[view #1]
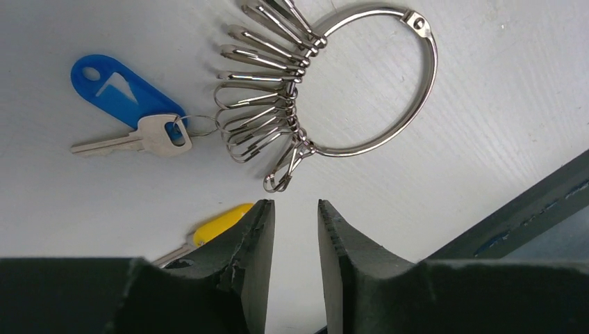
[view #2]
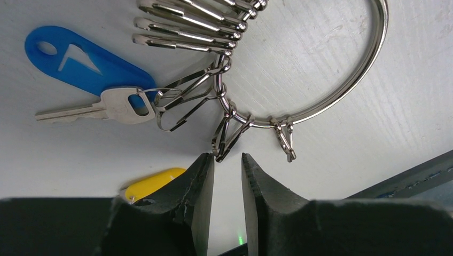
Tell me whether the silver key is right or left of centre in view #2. left
